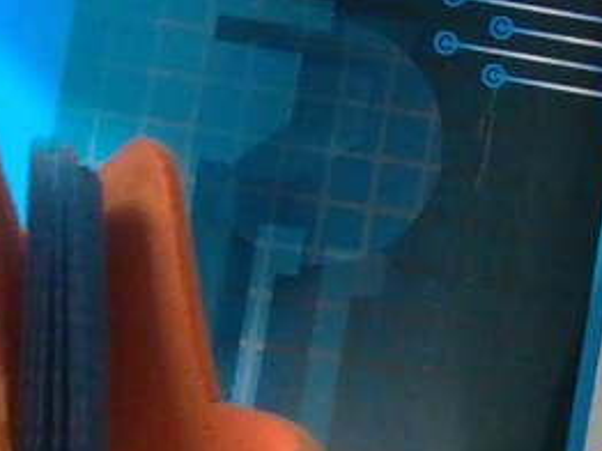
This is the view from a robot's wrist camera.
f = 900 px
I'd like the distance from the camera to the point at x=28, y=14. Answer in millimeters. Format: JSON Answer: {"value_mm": 692}
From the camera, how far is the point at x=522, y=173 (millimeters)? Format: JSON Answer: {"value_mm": 672}
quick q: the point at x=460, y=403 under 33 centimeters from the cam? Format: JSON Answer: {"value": false}
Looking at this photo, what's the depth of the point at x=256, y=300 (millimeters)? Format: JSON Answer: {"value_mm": 660}
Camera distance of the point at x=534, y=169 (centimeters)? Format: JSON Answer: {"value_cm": 67.2}
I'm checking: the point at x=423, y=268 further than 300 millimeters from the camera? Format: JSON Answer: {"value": true}
